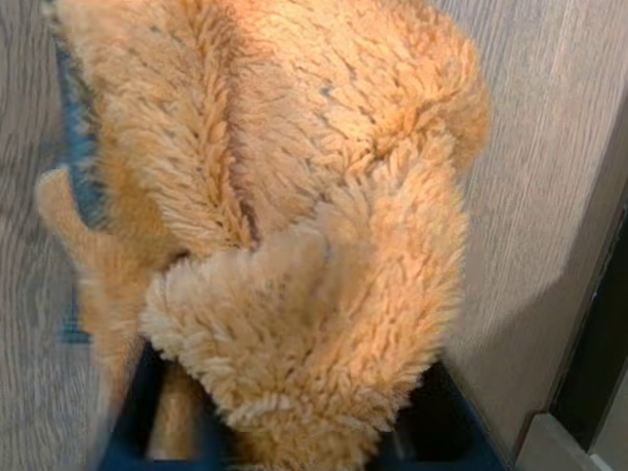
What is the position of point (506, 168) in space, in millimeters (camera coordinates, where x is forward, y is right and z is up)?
(491, 133, 47)

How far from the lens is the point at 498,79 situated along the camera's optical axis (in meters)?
0.47

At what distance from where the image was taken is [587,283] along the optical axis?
1.791 feet

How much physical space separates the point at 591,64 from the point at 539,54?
4.1 centimetres

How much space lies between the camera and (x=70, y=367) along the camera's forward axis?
43.4 centimetres

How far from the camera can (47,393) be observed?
1.431ft

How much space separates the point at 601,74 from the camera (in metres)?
0.49

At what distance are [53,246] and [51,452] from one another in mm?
164

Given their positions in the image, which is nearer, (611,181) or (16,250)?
(16,250)

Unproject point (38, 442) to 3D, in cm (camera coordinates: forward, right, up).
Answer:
(44.8, -20.3, -15.1)

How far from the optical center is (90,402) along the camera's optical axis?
0.45 meters

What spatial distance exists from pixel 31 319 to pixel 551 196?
38.3 centimetres

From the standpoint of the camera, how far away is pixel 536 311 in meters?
0.54

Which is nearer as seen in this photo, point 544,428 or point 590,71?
point 590,71

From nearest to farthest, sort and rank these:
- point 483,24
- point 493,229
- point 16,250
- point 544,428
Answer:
point 16,250 → point 483,24 → point 493,229 → point 544,428

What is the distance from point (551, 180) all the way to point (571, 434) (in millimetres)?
213

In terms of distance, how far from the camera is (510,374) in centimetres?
55.8

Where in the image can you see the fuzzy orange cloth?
(282, 164)
